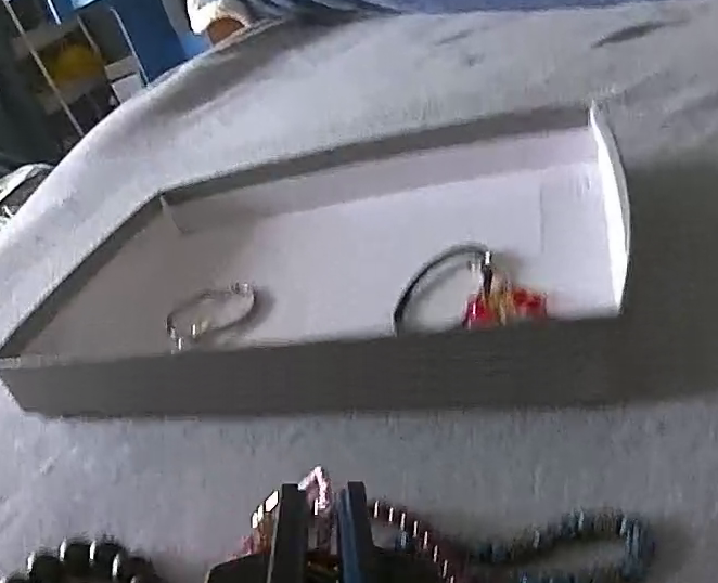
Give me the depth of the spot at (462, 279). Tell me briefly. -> The estimated depth of the spot at (462, 279) from the camera is 29.7 cm.
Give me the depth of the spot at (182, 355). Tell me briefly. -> The estimated depth of the spot at (182, 355) from the camera is 24.7 cm.
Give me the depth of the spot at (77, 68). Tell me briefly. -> The estimated depth of the spot at (77, 68) from the camera is 214.1 cm.
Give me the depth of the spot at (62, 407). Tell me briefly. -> The estimated depth of the spot at (62, 407) from the camera is 29.7 cm.
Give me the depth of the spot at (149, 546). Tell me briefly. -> The estimated depth of the spot at (149, 546) from the camera is 21.4 cm.
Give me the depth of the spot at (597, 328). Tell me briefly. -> The estimated depth of the spot at (597, 328) from the camera is 19.2 cm.
